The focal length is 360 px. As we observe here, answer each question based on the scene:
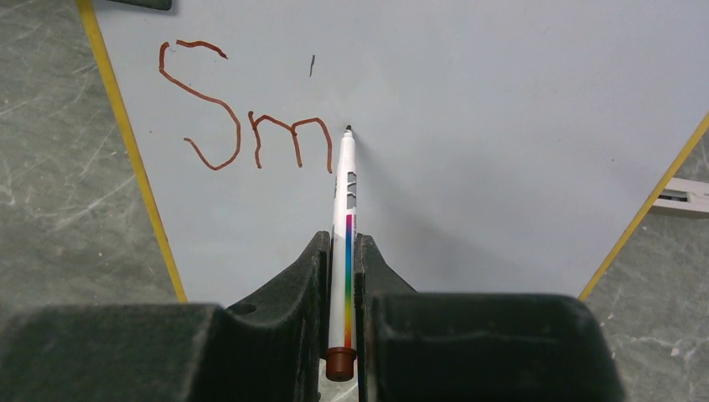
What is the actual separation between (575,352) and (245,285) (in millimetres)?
279

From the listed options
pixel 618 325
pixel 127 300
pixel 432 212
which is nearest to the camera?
pixel 432 212

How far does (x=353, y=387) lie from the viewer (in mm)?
331

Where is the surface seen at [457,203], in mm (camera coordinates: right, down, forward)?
(70, 2, 247)

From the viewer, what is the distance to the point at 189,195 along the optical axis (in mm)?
231

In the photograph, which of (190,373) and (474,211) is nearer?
(190,373)

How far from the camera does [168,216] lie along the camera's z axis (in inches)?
9.46

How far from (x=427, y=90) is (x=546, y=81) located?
6.7cm

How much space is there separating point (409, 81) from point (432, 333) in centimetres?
18.1

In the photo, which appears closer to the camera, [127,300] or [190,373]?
[190,373]

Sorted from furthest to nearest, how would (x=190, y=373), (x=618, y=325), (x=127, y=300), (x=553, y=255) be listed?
(x=618, y=325) → (x=127, y=300) → (x=553, y=255) → (x=190, y=373)

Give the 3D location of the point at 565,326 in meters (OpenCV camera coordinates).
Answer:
(0.019, 0.011, 0.032)

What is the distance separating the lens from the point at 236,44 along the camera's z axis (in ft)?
0.59

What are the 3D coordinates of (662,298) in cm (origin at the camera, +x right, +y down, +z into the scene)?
(34.2, 10.8, 39.3)

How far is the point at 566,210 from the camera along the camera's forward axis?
25.5cm

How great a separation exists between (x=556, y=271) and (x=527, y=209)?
8.1 cm

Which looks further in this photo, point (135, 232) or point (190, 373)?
point (135, 232)

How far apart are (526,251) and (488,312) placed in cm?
27.6

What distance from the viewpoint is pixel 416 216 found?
25.2 centimetres

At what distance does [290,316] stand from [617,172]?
0.26 metres

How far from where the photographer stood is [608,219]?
26.3 centimetres

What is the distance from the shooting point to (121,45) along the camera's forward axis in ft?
0.58

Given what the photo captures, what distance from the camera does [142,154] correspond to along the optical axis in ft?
0.70
